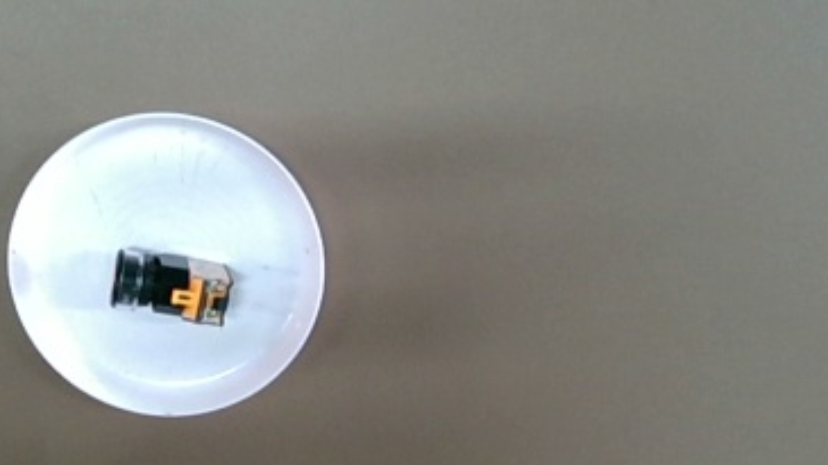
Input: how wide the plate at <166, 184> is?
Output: About 18.5 centimeters across.
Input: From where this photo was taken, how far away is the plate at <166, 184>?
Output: 51.7 centimeters or so.
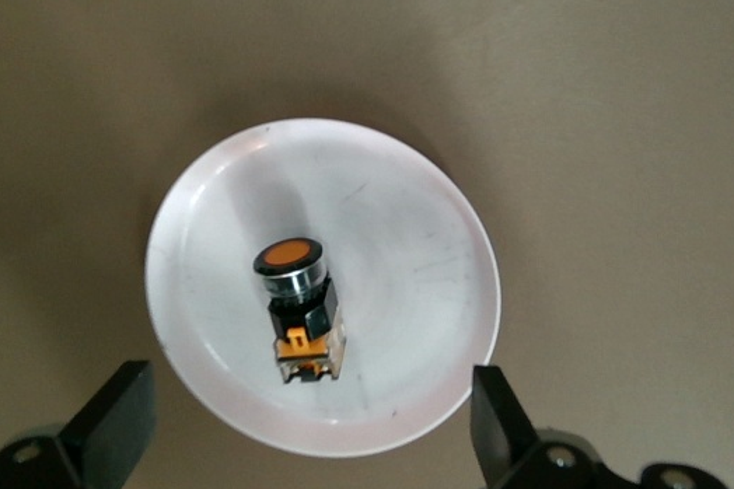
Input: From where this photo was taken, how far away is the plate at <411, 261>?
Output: 28.5 centimeters or so.
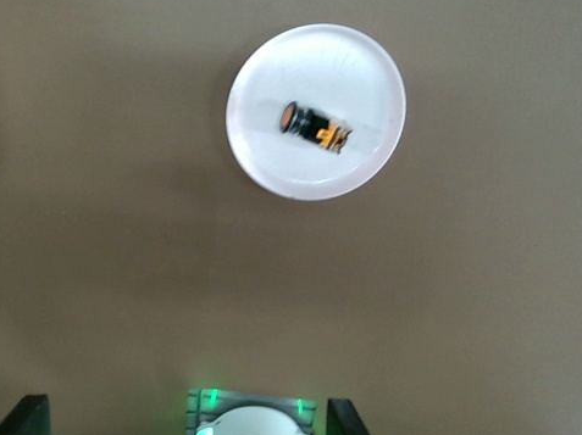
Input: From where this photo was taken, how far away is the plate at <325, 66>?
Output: 48.6 centimeters or so.
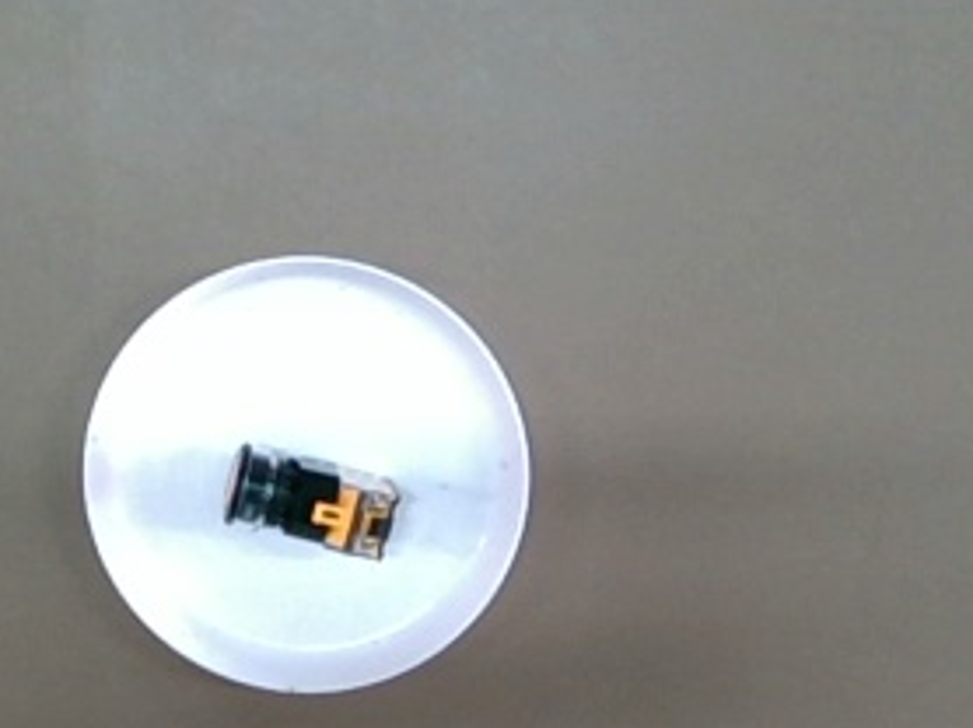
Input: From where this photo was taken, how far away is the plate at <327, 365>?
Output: 57.3 centimeters or so.
